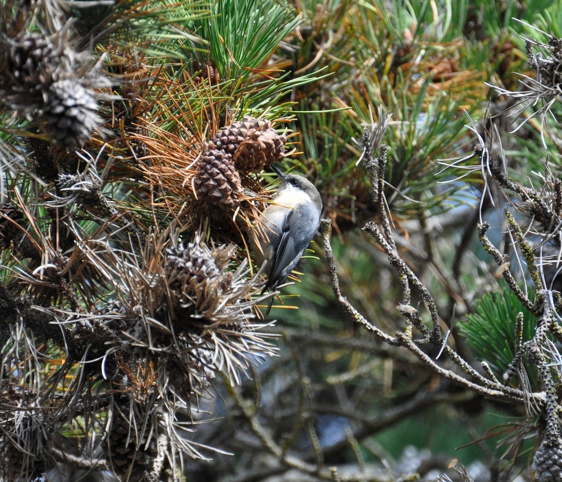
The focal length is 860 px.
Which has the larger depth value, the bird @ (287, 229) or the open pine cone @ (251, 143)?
The bird
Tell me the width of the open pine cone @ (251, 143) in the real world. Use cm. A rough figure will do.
4cm
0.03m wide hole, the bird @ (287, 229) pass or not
Nope
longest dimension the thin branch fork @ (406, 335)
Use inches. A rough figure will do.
7in
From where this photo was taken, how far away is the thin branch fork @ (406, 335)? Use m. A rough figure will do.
0.51m
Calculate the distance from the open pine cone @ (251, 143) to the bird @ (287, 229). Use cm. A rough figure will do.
19cm
